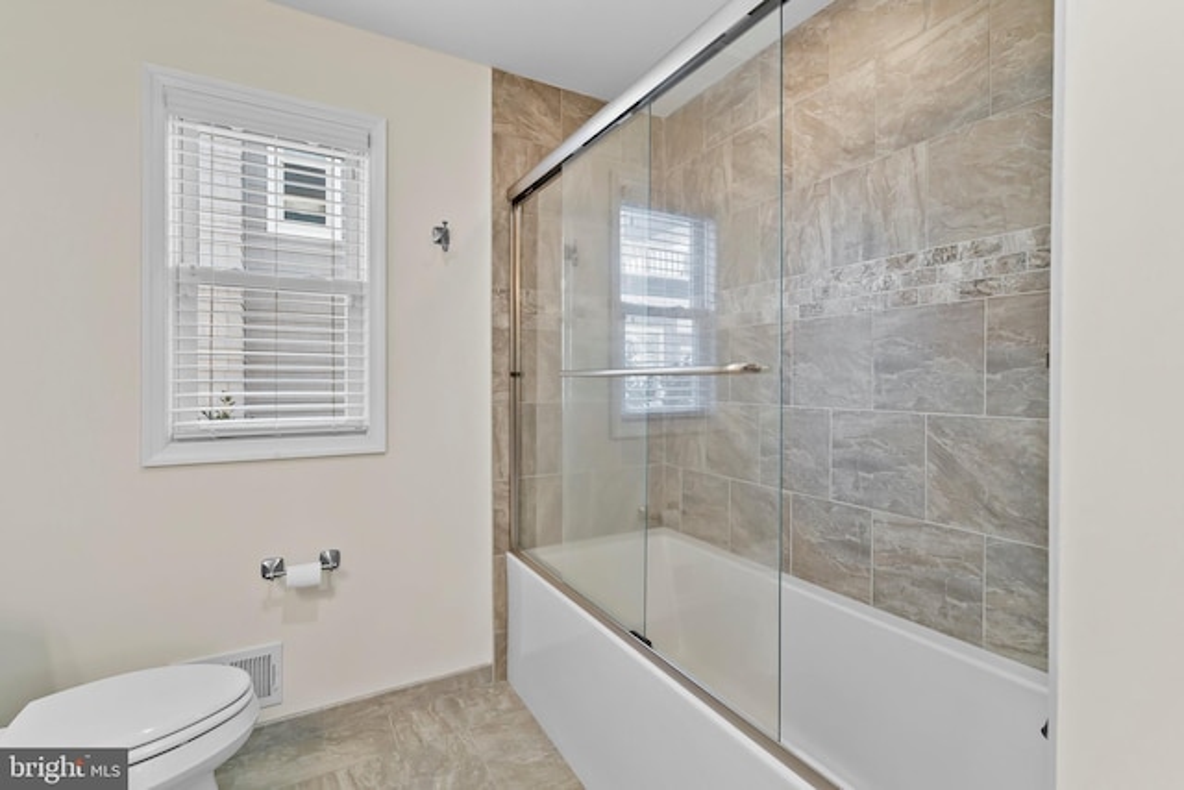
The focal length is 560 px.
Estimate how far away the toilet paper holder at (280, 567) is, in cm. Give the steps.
Edge pixels: (260, 570), (340, 559)
True size: about 26.4 cm
Apparent size = sqrt((340 - 260)^2 + (570 - 559)^2) = 81 px
Depth = focal length * true size / apparent size = 560 * 26.4 / 81 = 182.5 cm
